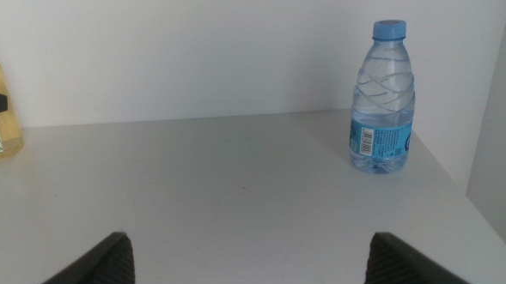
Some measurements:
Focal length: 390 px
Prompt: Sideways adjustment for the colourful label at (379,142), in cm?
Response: Right: 15.3 centimetres.

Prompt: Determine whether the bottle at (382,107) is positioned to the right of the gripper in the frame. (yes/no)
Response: Yes.

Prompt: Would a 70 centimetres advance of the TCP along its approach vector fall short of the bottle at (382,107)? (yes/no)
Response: No.

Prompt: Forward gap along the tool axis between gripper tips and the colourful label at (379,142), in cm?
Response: 30.0 centimetres.

